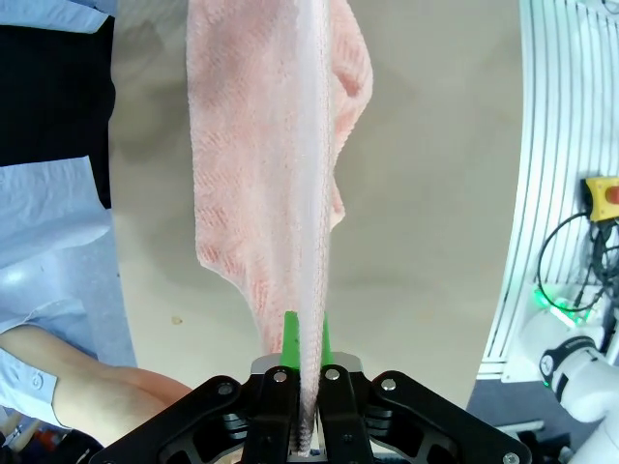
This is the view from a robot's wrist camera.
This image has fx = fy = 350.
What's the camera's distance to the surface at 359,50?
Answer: It's about 37.3 cm away.
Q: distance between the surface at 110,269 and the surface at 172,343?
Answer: My estimate is 16.4 cm.
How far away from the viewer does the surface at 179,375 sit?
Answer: It's roughly 56.1 cm from the lens.
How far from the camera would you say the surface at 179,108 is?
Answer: It's 44.0 cm away.
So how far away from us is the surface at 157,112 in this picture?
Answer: Around 44.4 cm.
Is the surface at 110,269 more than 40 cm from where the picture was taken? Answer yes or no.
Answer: Yes
